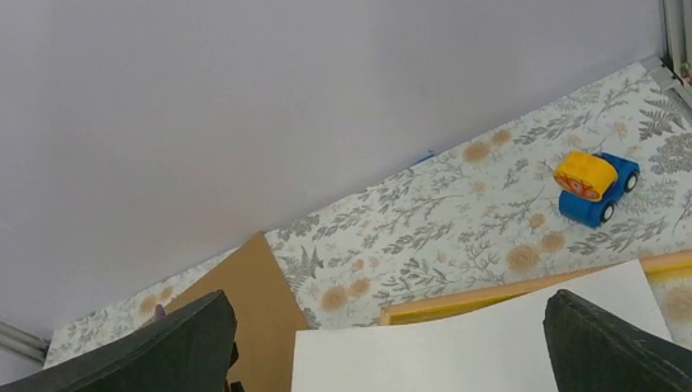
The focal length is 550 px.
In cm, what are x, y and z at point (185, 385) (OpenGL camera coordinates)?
(-3.4, -4.0, -11.5)

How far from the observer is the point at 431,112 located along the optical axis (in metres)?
0.78

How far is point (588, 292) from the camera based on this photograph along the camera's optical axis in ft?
1.78

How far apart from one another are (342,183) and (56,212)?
1.392 ft

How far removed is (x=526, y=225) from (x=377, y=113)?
258 mm

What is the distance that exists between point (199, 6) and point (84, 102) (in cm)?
20.1

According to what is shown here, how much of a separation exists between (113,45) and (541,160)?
0.55 m

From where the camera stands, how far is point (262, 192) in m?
0.85

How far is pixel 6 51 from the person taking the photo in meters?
0.67

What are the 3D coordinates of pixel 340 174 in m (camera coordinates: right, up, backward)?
(-0.007, 0.032, -0.846)

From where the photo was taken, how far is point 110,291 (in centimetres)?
98.4

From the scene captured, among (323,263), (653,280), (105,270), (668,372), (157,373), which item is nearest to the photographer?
(668,372)

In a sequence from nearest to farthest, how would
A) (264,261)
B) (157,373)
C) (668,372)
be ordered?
(668,372)
(157,373)
(264,261)

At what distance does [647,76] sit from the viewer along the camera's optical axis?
71.1 centimetres

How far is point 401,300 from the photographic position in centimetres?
69.3

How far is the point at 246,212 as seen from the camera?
88.1 cm

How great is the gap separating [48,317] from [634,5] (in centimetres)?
107.2

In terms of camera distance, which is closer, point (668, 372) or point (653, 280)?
point (668, 372)

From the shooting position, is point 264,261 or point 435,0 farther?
point 264,261

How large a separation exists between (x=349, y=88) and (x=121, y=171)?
0.34m

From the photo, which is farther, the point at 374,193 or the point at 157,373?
the point at 374,193

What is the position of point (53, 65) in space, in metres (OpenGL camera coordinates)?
(-0.341, 0.152, -0.681)

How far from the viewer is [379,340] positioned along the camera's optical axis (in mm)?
615
